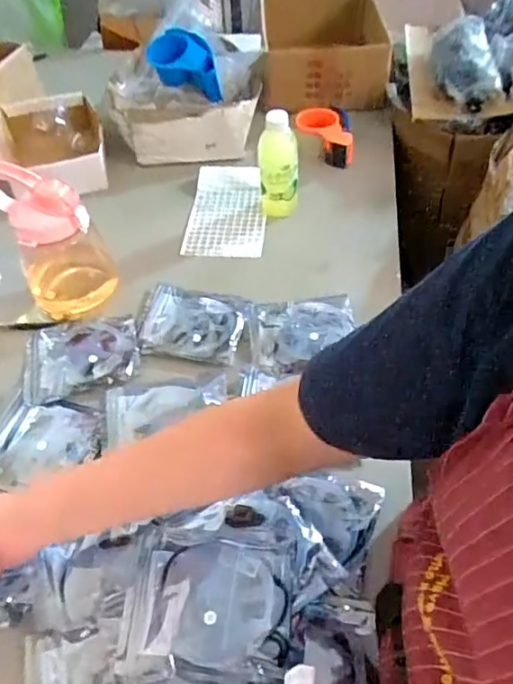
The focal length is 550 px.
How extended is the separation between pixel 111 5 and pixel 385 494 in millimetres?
1382

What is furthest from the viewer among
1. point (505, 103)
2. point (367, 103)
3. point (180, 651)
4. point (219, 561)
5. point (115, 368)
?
point (367, 103)

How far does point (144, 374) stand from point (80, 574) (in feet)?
0.819

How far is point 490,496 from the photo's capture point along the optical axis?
0.866 feet

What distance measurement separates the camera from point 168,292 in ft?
2.558

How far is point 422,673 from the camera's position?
0.339 meters

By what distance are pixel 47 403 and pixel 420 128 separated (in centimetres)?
75.3

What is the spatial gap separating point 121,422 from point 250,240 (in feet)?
1.253

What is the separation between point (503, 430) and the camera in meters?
0.258

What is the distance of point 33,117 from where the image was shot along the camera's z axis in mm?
1008

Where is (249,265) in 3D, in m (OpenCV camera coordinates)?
(-0.010, -0.120, 0.850)

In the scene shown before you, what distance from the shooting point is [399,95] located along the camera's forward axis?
1041 millimetres

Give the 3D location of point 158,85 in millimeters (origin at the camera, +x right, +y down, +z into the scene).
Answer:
(-190, -498, 1064)

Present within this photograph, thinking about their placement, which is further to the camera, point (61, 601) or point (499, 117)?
point (499, 117)

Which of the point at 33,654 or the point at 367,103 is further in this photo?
the point at 367,103

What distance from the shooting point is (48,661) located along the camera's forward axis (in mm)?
487

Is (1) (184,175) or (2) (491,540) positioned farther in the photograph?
(1) (184,175)

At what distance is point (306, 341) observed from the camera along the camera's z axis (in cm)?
70.4

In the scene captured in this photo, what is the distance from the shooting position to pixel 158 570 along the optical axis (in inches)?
19.68

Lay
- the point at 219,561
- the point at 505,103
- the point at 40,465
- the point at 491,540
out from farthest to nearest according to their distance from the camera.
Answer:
1. the point at 505,103
2. the point at 40,465
3. the point at 219,561
4. the point at 491,540

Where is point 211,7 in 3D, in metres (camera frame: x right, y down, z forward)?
(-0.206, -1.544, 2.526)

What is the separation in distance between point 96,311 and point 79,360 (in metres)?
0.098

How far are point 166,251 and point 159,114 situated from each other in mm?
278
